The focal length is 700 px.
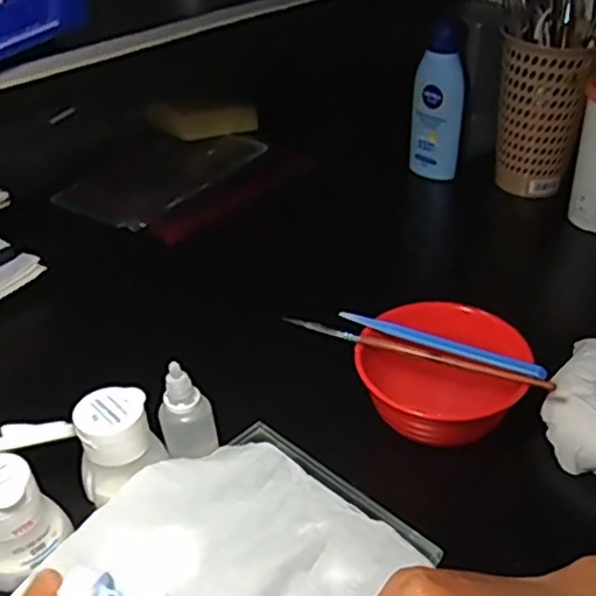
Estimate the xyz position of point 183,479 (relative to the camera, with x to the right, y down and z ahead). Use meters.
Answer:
(-0.064, 0.103, 0.392)

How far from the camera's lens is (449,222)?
0.775 metres

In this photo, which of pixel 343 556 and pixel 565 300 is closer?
pixel 343 556

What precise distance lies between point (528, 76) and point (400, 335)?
1.037ft

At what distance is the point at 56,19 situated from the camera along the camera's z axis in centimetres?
46.7

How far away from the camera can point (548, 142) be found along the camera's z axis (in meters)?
0.661

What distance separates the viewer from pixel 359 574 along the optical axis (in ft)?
1.152

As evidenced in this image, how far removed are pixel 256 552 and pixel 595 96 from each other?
0.462 m

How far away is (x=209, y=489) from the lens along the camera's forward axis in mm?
391

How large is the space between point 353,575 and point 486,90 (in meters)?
0.559

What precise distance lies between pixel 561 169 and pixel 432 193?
140 mm

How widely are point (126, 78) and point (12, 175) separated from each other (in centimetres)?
15.7

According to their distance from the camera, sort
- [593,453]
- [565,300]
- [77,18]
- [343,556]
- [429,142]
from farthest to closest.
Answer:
[565,300] → [429,142] → [77,18] → [593,453] → [343,556]

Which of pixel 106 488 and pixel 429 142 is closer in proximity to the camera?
pixel 106 488

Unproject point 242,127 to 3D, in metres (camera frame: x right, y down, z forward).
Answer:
(-0.057, -0.181, 0.811)

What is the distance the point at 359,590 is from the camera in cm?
34.4

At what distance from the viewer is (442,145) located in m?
0.711

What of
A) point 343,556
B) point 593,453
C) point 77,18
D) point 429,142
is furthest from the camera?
point 429,142

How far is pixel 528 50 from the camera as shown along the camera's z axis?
2.017 feet

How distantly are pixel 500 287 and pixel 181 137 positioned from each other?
383 millimetres

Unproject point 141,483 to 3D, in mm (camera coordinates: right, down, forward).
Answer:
(-86, 103, 388)

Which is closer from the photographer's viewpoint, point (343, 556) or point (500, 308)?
point (343, 556)

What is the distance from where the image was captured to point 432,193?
762 millimetres
